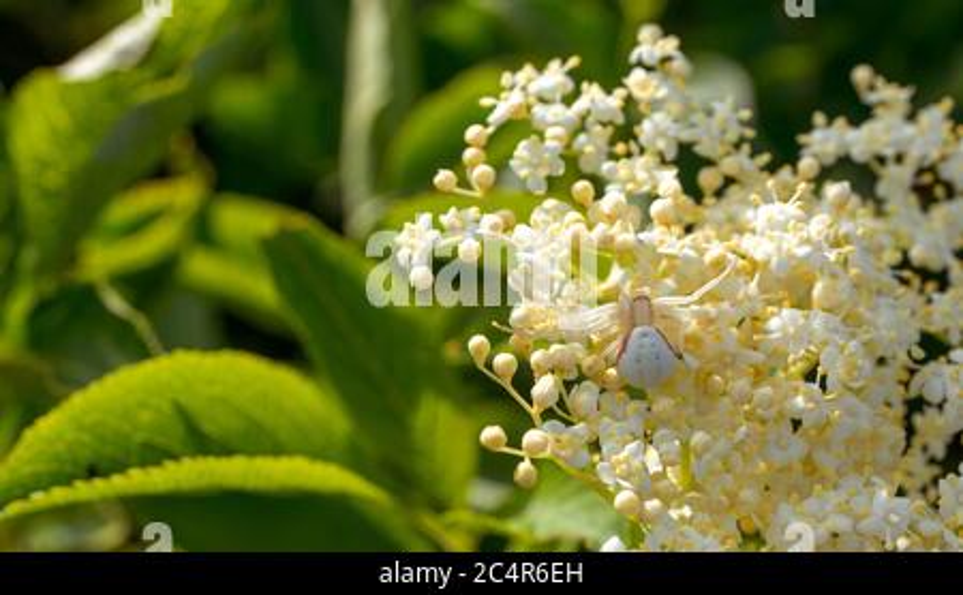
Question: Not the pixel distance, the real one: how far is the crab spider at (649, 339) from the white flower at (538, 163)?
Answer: 30 mm

